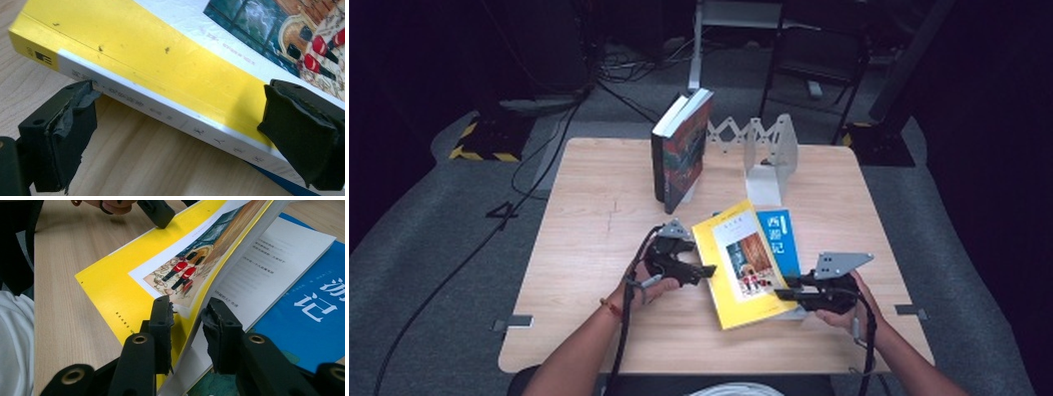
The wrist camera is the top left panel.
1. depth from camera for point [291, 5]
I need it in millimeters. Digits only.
138
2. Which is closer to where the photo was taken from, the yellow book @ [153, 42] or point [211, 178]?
yellow book @ [153, 42]
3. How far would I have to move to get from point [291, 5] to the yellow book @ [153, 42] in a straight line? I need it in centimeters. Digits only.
9.9
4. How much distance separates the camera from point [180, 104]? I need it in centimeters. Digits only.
9.0
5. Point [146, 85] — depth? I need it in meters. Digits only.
0.088
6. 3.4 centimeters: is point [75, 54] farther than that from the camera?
yes
